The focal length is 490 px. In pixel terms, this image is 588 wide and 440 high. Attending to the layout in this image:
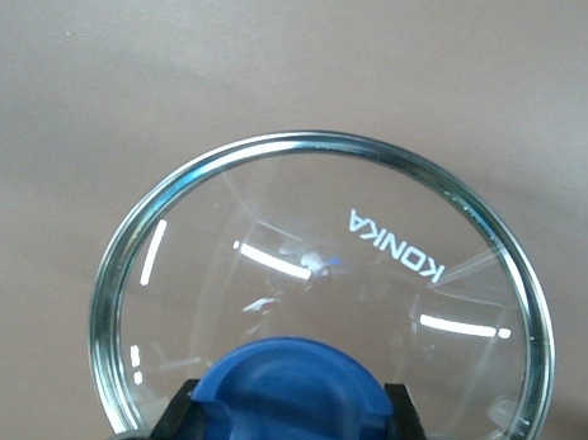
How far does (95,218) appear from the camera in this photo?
401mm

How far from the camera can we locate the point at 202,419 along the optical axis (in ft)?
0.471

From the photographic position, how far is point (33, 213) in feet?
1.328

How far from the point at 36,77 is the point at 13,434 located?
0.322 metres

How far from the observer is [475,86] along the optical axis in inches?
13.76

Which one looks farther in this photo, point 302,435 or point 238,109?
point 238,109

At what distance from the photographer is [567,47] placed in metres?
0.337

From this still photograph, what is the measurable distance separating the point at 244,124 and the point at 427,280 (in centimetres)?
18.3

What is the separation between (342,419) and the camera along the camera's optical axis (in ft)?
0.454

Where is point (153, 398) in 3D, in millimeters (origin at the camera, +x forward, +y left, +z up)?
(209, 59, -76)

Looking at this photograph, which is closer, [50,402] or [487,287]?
[487,287]

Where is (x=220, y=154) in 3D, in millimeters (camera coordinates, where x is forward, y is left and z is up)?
(178, 26, 23)

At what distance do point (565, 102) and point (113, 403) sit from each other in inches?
13.60

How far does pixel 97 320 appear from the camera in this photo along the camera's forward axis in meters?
0.186

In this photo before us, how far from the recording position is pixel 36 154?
39.3 centimetres

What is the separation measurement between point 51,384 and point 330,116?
0.339 meters

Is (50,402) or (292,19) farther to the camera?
(50,402)

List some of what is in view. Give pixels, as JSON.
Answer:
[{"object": "lid", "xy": [323, 246]}]
